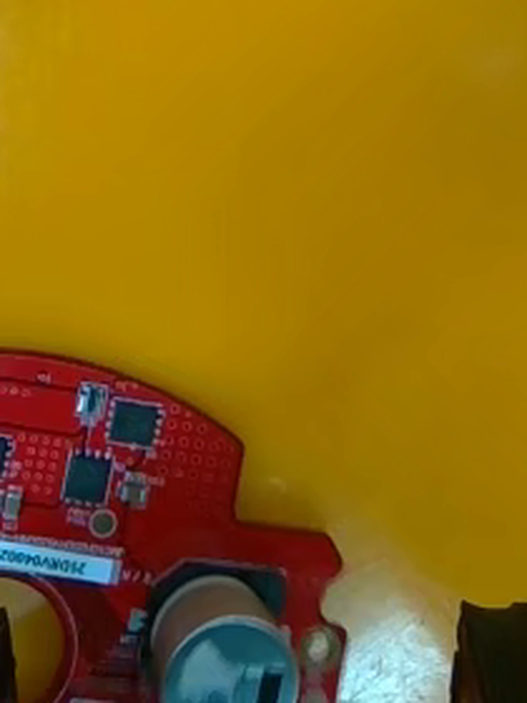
Depth reading at the point at (508,8) in metres? Just the number. Answer: 0.128
Distance of the point at (23,325) from the lens in metres? Just the number. Answer: 0.128
The point at (11,435) is how far from the camera in metres? Just the number. Answer: 0.127
Find the depth of the point at (244,101). [metres] Just the number. Answer: 0.125
Tell me how far into the scene the point at (450,53) sits, measured from the camera. [metres] Just the number. Answer: 0.128
How far does the point at (106,701) lie from the point of view of this shot in metres? Just the number. Answer: 0.134
Could you tell me how far apart the point at (11,435) and the point at (179,649) really are in metres? Just the number. Answer: 0.033
Tell me how far into the scene the point at (179,649) sits, measured from the camera. [metres] Just the number. Answer: 0.119
